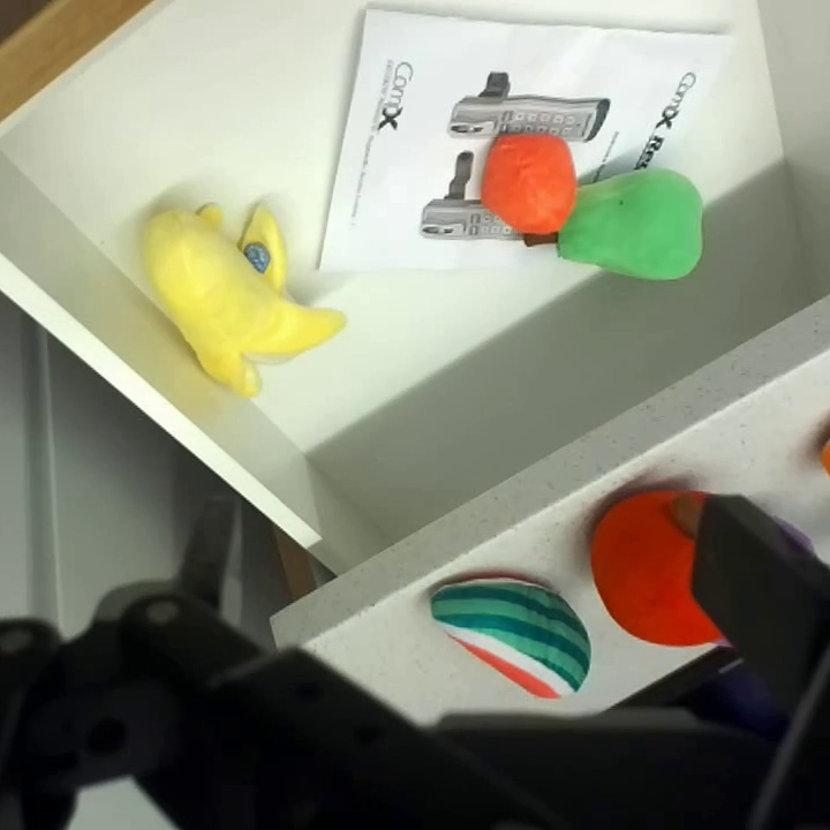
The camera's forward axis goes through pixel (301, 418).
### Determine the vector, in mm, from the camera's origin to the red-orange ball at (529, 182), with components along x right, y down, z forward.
129, -131, 474

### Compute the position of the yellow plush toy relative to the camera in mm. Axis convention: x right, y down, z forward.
-45, -75, 457

